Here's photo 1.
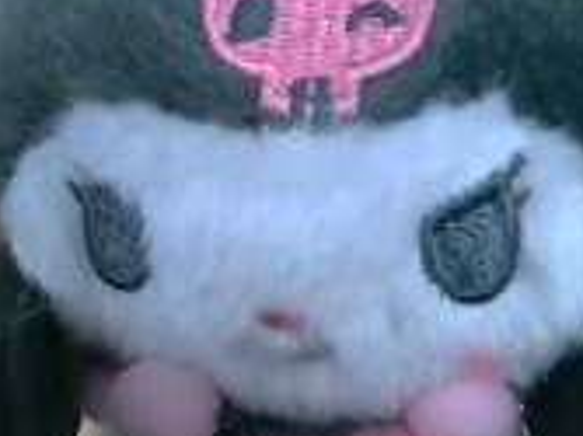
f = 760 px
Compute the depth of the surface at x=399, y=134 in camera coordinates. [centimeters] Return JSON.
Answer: {"result_cm": 6.5}
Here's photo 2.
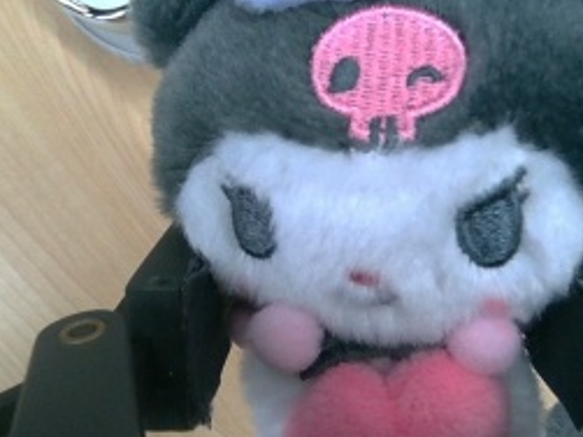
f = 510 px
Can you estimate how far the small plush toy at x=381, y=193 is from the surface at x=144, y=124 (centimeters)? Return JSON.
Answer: {"result_cm": 29.8}
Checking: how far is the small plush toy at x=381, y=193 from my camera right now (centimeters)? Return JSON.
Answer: {"result_cm": 6.5}
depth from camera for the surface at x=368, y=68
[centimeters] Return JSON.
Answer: {"result_cm": 6.2}
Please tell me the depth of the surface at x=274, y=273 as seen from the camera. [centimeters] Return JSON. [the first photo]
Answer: {"result_cm": 6.8}
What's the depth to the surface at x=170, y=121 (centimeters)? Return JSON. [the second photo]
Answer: {"result_cm": 7.2}
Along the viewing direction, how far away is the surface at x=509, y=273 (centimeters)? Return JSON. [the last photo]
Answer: {"result_cm": 6.9}
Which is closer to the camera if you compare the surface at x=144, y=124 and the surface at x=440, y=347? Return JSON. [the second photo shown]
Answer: {"result": "surface at x=440, y=347"}
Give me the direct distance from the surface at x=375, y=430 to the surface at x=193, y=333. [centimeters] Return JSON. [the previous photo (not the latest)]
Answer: {"result_cm": 2.1}
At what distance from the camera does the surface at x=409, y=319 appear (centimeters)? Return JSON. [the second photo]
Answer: {"result_cm": 7.2}
